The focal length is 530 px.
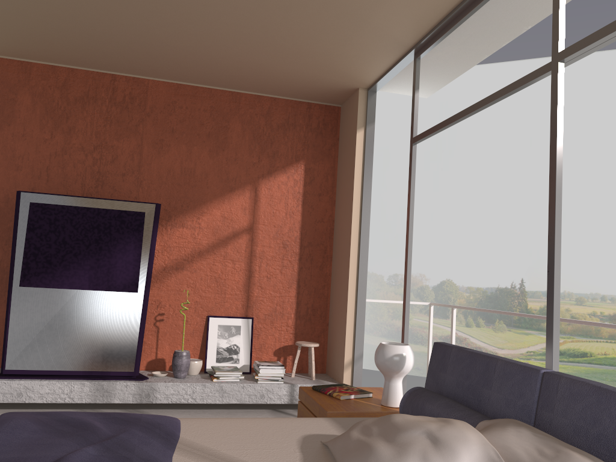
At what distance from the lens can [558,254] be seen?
254 cm

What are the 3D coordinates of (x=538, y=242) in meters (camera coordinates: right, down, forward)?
(8.67, 0.44, 20.05)

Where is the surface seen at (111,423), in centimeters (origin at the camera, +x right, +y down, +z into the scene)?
(-81, 80, 220)

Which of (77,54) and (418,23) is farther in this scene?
(77,54)

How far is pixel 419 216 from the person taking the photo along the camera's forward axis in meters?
22.1

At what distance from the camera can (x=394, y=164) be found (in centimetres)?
2280

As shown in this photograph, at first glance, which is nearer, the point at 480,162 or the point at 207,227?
the point at 207,227

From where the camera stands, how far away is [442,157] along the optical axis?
21.9 meters

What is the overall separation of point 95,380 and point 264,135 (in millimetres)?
2857

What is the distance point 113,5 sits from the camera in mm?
3934

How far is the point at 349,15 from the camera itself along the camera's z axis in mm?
3874

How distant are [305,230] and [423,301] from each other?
16910 mm

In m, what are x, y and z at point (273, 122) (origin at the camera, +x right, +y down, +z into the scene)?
(-0.37, -1.15, 5.64)

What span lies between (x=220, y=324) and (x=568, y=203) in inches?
708

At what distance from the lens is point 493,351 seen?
66.6 ft

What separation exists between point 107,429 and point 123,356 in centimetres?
269

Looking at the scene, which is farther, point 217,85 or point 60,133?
point 217,85

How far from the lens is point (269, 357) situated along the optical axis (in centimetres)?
545

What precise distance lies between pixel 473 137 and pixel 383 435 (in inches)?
833

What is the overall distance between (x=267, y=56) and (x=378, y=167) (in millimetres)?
18750

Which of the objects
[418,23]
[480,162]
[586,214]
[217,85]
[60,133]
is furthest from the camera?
[480,162]

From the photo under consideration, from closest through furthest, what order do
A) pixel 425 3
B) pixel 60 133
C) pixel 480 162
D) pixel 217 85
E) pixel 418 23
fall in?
pixel 425 3 → pixel 418 23 → pixel 60 133 → pixel 217 85 → pixel 480 162

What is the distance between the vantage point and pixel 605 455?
5.26 feet
